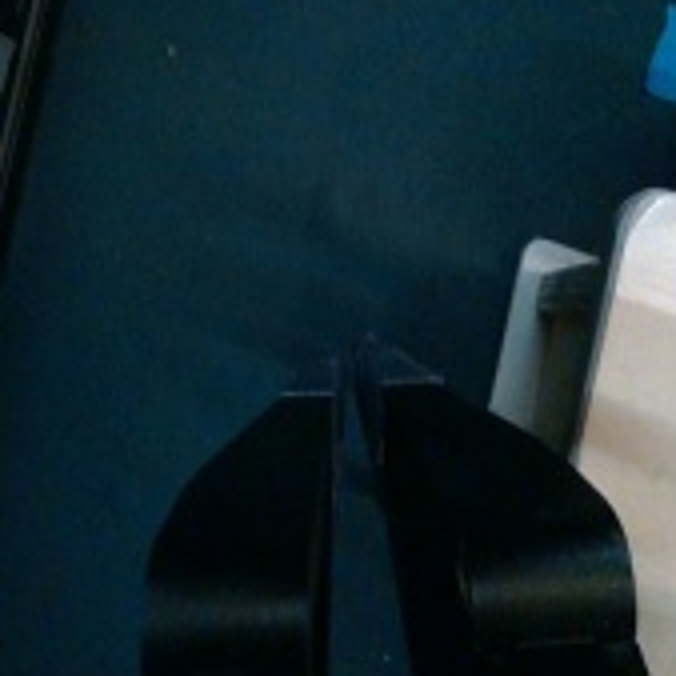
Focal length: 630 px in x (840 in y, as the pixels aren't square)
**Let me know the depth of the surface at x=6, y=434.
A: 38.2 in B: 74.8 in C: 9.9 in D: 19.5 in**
C

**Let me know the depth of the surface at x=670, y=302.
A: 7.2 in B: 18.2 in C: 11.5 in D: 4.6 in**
D

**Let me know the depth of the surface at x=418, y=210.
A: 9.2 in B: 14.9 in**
A

